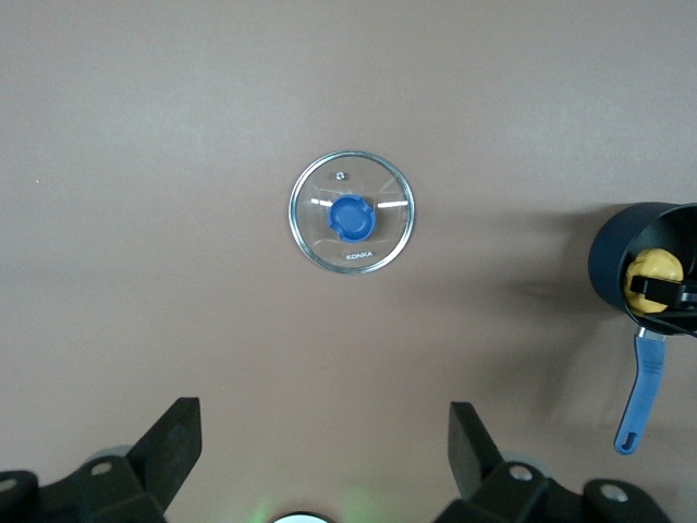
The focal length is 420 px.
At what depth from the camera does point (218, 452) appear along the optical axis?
26.67 inches

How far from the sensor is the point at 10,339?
0.635 meters

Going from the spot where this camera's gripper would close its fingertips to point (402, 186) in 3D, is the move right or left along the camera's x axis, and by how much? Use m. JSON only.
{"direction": "right", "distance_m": 0.080}

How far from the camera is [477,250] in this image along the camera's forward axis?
1.980 ft

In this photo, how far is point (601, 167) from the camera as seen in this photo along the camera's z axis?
57.7cm

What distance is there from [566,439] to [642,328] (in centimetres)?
23.1

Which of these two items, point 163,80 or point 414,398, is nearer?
point 163,80

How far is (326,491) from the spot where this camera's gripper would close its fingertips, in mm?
613

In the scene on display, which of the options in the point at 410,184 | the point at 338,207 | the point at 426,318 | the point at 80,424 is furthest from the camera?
the point at 80,424

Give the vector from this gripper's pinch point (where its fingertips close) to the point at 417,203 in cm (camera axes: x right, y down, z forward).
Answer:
(10.2, -15.0, 42.5)

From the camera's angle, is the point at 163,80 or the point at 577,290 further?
the point at 577,290

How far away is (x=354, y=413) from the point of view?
26.01 inches

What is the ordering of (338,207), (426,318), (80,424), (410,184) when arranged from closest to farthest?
(338,207) → (410,184) → (426,318) → (80,424)

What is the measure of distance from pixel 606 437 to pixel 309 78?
2.311ft

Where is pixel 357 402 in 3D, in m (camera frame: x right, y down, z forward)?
(0.009, 0.212, 0.656)

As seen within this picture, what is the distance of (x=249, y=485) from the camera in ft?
2.266

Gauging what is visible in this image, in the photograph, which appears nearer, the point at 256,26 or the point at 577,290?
the point at 256,26

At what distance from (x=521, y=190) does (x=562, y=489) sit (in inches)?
21.08

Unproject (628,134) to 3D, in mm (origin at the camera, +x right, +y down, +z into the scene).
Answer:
(376, -178, 567)

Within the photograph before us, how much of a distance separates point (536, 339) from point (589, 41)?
41.2 centimetres

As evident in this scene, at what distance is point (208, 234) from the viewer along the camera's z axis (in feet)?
1.968

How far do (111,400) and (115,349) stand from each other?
0.088 m

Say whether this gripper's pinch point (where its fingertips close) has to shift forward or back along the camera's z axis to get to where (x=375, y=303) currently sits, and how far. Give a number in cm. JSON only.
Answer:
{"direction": "forward", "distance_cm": 45.7}

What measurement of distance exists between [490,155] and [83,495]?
1.895 feet

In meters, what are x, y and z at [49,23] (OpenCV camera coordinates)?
(-0.387, -0.311, 0.538)

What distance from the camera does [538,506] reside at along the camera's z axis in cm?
9.5

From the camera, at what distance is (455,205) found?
1.934 ft
